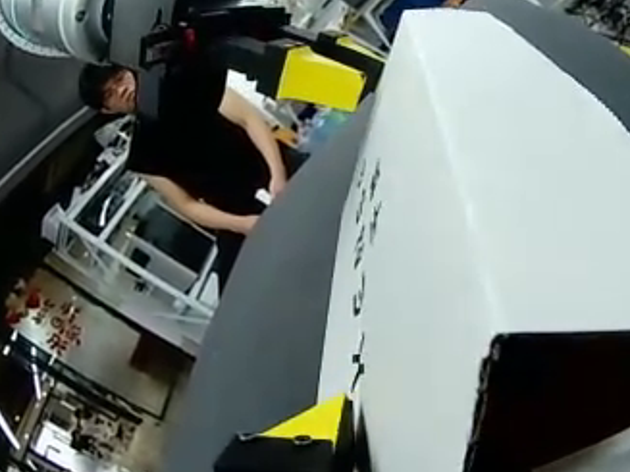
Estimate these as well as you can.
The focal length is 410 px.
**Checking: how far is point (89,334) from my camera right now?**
about 336 centimeters

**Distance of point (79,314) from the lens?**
about 303 centimeters

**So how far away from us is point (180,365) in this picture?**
about 442 centimeters

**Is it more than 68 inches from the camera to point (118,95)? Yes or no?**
no

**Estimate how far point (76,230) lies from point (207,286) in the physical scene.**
about 116 centimeters

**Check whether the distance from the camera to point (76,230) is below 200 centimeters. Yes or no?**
no

